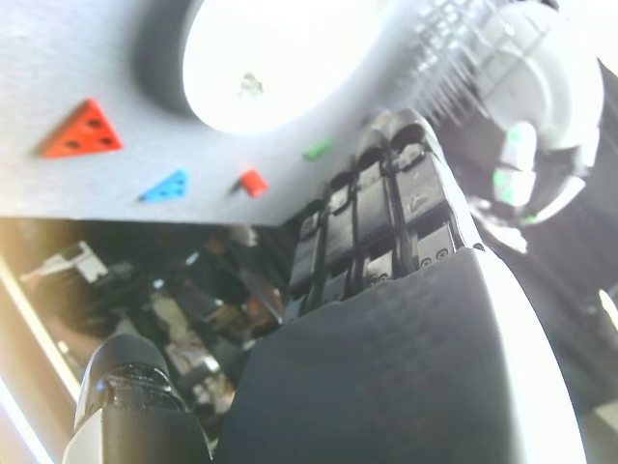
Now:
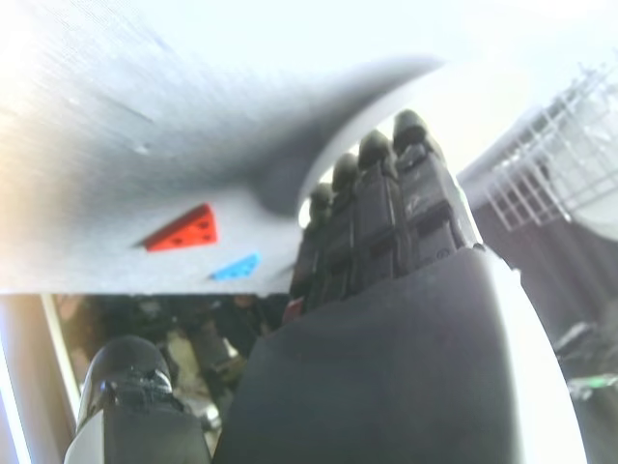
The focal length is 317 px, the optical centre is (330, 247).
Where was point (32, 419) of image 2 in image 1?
[6, 363]
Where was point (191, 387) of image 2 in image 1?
[184, 340]
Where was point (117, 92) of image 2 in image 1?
out of view
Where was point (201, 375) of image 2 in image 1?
[191, 328]
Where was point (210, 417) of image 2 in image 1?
[209, 365]
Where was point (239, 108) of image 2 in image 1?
out of view
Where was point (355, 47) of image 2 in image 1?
out of view
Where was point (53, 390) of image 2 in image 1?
[22, 338]
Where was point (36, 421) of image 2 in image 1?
[10, 365]
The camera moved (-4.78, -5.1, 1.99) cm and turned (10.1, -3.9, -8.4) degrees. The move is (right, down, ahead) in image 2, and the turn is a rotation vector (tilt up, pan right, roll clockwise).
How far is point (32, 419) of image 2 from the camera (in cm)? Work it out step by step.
In image 1: (6, 363)
Lens distortion: too large to triangulate
Depth by eye: about 37.1 cm
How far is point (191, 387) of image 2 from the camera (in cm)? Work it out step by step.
In image 1: (184, 340)
Lens distortion: small
Corrected for the turn = (184, 340) rotated by (-10.1, 3.9, 8.4) degrees = (185, 378)
Shift in y = 378 - 387 = -9 px, too small to triangulate
Depth by eye: about 222.0 cm
